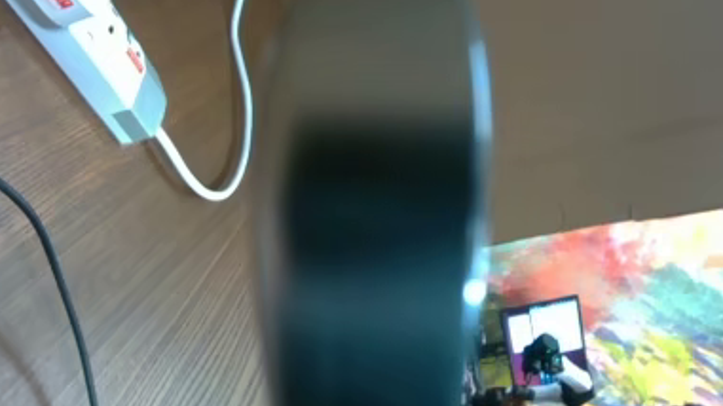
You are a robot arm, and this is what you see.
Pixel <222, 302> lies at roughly 53cm from the camera.
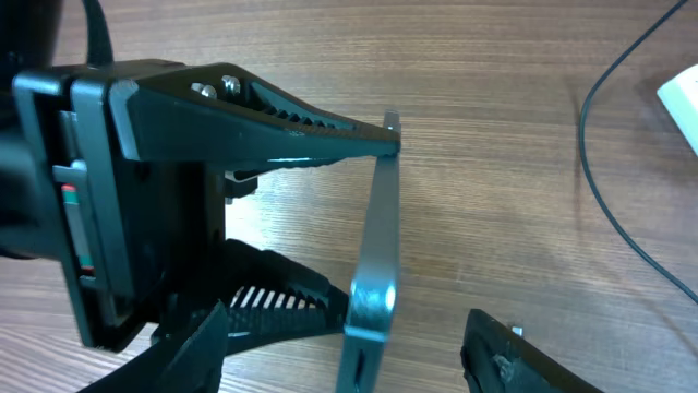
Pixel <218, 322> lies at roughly 9cm from the camera.
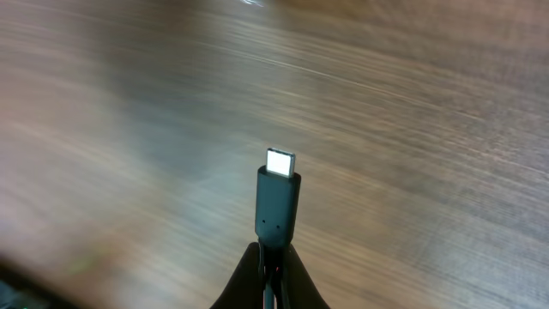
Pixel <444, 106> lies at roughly 14cm from the camera.
